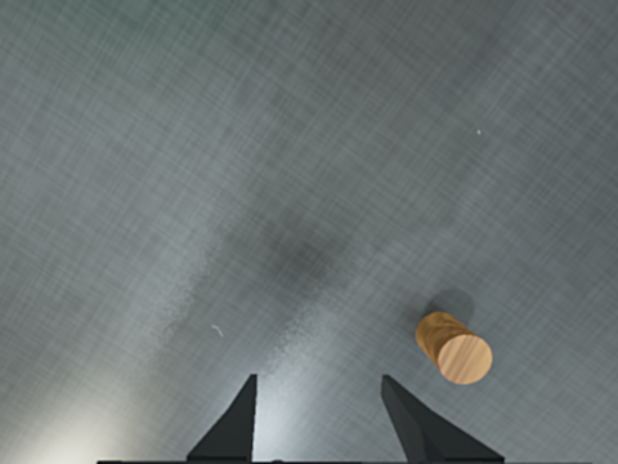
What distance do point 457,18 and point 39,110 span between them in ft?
0.800

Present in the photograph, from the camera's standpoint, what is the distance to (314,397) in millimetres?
219

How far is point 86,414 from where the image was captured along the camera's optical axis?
210 mm

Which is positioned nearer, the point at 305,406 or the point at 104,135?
the point at 104,135

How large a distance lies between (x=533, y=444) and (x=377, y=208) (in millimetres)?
190

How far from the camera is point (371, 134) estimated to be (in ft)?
0.645

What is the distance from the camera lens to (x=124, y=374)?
207 mm

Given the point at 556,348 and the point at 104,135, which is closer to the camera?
the point at 104,135

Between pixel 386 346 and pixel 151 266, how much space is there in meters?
0.157

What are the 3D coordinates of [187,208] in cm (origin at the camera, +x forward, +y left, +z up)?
(19.5, 7.4, 1.4)

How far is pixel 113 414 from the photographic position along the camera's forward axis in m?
0.211

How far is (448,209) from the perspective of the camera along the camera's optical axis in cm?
20.6

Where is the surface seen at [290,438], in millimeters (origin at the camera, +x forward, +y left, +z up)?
(222, 13, -139)

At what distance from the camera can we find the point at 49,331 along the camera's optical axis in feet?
0.655

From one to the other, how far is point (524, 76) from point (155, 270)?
0.243 m

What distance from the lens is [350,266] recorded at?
0.680 feet

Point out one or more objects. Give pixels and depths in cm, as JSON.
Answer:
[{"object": "cylinder", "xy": [453, 348], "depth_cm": 18.5}]
